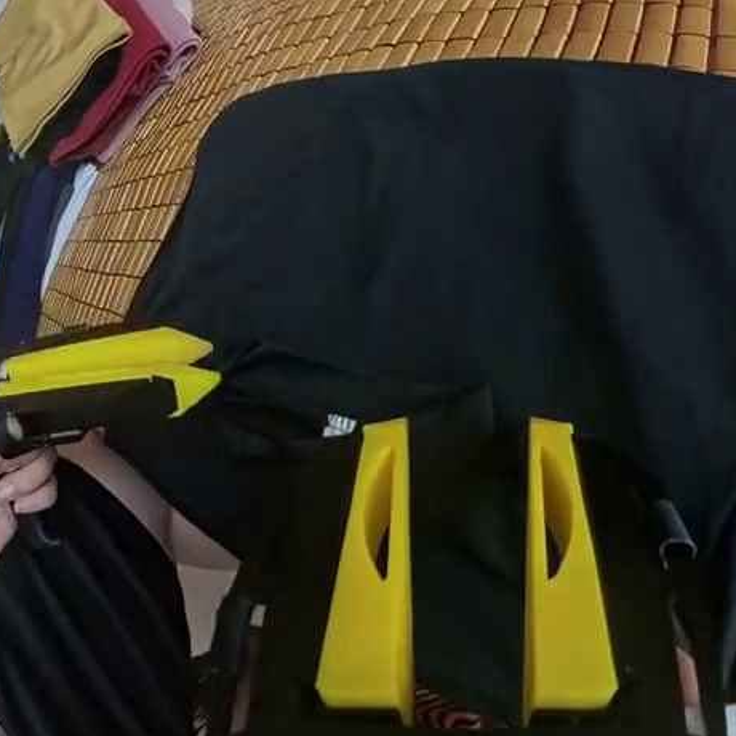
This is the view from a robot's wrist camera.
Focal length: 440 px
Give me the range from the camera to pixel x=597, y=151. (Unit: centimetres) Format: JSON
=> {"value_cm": 20.0}
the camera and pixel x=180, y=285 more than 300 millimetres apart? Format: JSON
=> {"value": true}
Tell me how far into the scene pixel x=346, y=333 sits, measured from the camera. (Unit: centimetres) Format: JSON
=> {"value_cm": 26.4}
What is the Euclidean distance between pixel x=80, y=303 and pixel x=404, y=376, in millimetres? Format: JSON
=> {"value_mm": 509}
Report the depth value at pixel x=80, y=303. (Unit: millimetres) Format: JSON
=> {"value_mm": 537}
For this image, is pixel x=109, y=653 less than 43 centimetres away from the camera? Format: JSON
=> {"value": true}
